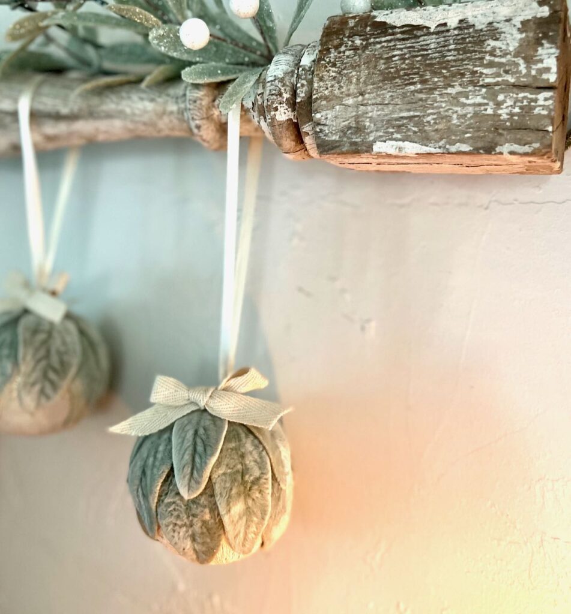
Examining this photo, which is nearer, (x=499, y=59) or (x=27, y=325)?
(x=499, y=59)

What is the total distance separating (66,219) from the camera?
1.83 feet

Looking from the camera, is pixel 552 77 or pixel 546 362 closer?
pixel 552 77

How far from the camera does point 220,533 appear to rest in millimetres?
341

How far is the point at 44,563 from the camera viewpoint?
0.58 metres

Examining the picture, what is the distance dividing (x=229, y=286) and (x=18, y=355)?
0.17m

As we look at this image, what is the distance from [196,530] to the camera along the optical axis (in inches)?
13.3

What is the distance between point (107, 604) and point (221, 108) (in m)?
0.45

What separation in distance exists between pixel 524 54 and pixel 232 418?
0.24m

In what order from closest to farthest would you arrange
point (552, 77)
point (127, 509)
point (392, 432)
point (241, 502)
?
1. point (552, 77)
2. point (241, 502)
3. point (392, 432)
4. point (127, 509)

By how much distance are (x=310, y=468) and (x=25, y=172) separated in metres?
0.32

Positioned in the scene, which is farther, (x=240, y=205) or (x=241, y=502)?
(x=240, y=205)

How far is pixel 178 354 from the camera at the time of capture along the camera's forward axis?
0.51 meters

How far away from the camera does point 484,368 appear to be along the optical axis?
0.38 meters

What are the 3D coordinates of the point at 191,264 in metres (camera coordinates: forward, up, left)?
(0.50, 0.03, 0.08)

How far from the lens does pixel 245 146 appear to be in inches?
17.7

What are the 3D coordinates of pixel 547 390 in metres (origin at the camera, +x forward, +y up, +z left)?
(0.36, -0.05, -0.15)

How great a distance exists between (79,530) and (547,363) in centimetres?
43

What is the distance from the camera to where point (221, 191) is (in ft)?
1.58

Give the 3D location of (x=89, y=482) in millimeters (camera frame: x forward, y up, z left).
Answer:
(551, -159, 178)

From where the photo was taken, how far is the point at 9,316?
47 cm

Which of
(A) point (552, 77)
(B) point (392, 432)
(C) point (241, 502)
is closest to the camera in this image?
(A) point (552, 77)

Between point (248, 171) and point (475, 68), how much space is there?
0.19 m
